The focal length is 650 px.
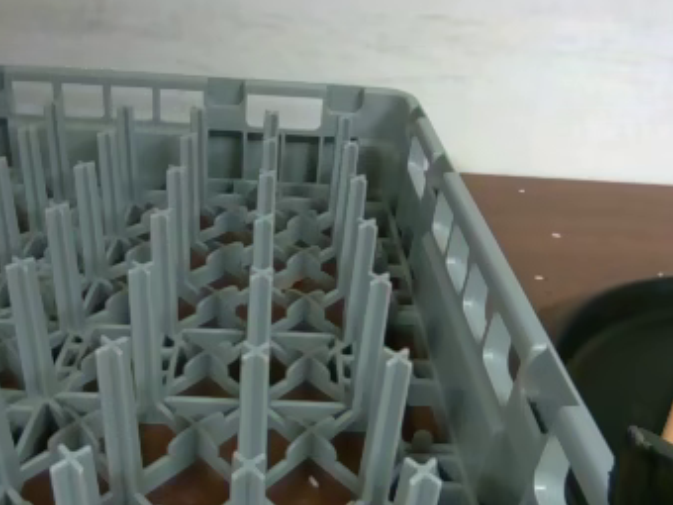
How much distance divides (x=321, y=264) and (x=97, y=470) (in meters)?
0.215

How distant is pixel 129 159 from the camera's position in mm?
493

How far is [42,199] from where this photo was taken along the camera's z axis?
44.7 cm

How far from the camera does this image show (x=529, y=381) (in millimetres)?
251

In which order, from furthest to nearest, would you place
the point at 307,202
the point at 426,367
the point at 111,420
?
the point at 307,202, the point at 426,367, the point at 111,420

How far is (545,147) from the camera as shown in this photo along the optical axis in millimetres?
647

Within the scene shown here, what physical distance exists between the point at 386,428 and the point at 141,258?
0.228 metres

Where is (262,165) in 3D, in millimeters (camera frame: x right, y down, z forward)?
(-59, -69, 503)

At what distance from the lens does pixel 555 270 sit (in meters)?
0.501

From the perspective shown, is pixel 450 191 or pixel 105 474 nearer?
pixel 105 474

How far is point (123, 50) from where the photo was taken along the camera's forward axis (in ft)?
1.891

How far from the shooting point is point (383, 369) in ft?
0.817

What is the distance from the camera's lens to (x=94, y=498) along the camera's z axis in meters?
0.201

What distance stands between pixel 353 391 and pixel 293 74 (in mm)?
362

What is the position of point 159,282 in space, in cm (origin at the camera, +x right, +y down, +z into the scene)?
(-9.6, 1.6, 34.5)

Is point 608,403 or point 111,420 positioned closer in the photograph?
point 111,420

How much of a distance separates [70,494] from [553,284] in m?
0.377

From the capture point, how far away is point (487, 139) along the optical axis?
2.098 ft

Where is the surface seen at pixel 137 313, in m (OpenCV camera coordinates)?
(-0.093, 0.029, 0.297)

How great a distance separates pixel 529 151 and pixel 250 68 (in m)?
0.287

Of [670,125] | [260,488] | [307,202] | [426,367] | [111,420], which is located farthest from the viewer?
[670,125]

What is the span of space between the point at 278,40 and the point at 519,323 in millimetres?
407

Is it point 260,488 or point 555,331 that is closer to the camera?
point 260,488
